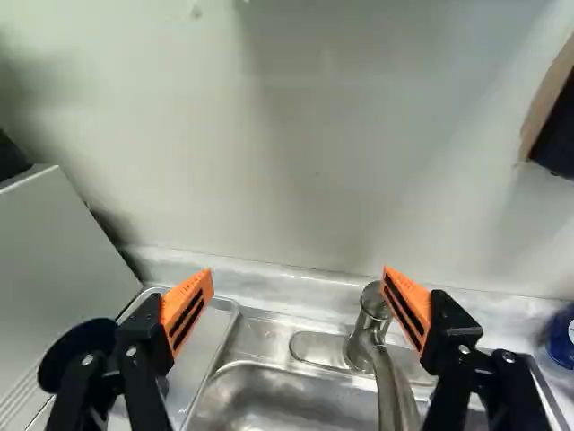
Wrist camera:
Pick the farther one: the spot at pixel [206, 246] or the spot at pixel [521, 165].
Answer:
The spot at pixel [206, 246] is more distant.
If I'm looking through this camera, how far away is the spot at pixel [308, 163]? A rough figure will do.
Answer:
The depth is 31 cm.
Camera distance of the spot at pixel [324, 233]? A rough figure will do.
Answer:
Looks like 38 cm.
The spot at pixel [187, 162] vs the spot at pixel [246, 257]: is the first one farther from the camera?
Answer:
no
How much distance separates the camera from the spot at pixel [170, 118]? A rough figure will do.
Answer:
That's 31 cm.
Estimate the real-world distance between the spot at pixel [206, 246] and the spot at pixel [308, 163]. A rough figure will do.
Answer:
They're about 29 cm apart.
